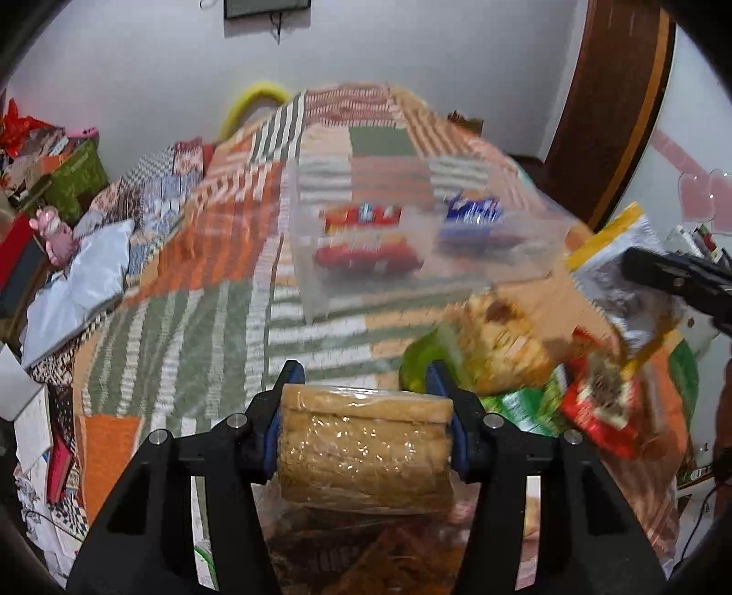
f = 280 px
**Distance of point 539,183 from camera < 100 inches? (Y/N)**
Y

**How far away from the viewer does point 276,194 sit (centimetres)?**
33.9 centimetres

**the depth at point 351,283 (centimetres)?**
20.3 centimetres

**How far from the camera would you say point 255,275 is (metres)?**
0.247 metres

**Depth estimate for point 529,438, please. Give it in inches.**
2.6 inches

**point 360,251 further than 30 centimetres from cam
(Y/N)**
N

